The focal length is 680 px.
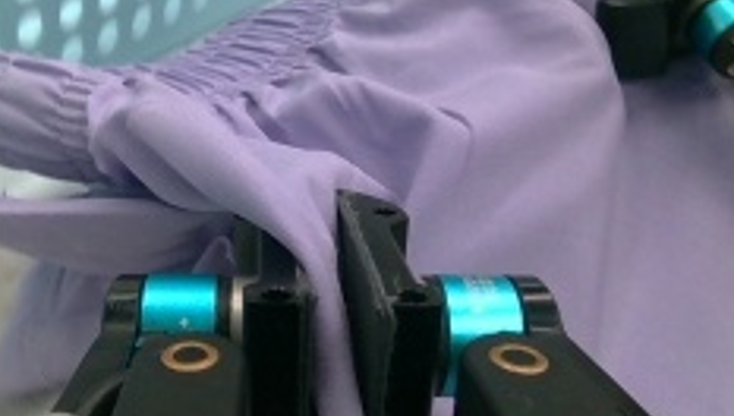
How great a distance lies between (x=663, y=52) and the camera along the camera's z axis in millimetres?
177

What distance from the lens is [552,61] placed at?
0.167 m

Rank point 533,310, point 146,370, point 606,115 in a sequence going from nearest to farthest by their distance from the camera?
point 146,370, point 533,310, point 606,115

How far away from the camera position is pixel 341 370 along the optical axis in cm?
9.2

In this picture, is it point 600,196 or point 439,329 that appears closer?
point 439,329

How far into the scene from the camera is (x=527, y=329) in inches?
3.40

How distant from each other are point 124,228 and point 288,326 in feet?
0.125

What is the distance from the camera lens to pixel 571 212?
0.457 ft

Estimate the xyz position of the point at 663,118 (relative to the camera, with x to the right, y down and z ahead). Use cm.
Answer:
(7.0, -2.1, 18.0)

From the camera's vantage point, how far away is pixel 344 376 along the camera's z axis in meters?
0.091

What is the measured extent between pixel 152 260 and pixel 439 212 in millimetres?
52

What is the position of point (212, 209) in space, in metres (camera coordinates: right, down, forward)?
(-0.024, 0.000, 0.104)

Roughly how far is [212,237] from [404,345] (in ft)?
0.151

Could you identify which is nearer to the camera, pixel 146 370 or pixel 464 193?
pixel 146 370

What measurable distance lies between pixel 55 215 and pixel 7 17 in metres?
0.104

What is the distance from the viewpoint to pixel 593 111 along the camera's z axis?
6.12 inches

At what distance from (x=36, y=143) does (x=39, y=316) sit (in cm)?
7.4

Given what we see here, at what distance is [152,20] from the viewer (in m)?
0.231

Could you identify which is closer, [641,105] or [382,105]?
[382,105]

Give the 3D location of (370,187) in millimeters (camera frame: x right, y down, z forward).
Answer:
(0, -3, 116)

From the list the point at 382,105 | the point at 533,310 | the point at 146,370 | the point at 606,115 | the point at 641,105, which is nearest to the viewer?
the point at 146,370

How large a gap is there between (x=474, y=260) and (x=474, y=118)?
0.031 metres

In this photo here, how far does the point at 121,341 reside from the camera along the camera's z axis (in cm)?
8.1
